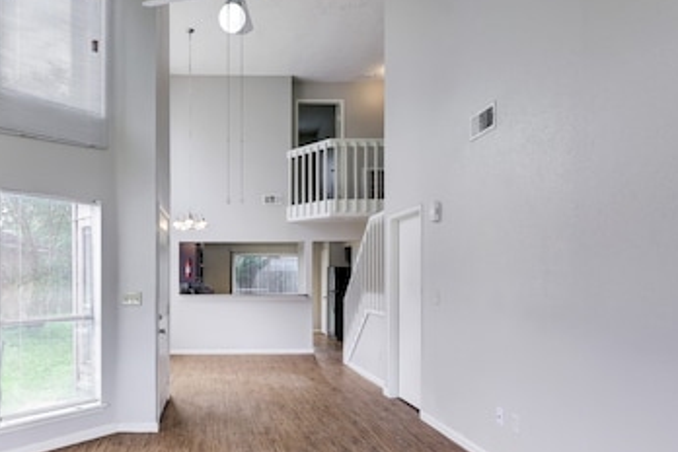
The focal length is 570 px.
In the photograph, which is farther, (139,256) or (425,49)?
(425,49)

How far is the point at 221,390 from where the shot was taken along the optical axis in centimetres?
645

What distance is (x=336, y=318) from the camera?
41.4 feet

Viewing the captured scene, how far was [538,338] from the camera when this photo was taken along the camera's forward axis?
3.62 meters

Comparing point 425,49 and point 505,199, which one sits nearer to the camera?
point 505,199

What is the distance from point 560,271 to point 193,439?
2.92 meters

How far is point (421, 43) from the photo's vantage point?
565cm

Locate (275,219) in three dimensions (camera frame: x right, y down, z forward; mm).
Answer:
(-1163, -100, 10151)

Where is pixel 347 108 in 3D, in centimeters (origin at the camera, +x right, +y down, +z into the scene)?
(7, -215, 1121)

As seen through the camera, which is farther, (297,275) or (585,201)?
(297,275)

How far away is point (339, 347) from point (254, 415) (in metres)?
5.70

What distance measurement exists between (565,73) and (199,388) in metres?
4.99

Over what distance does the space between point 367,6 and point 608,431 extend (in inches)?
259

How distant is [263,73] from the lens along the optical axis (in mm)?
10330

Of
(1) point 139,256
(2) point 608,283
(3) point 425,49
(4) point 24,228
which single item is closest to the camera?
(2) point 608,283

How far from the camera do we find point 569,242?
11.1 feet

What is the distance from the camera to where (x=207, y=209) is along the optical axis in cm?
989

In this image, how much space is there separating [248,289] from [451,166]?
677 centimetres

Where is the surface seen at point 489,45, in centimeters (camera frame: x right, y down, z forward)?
(99, -121, 438)

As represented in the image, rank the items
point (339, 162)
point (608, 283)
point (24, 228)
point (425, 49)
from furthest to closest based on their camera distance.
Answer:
point (339, 162) → point (425, 49) → point (24, 228) → point (608, 283)

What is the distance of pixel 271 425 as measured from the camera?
4.93m

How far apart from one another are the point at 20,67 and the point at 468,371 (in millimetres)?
3982

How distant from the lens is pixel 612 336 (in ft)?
9.95
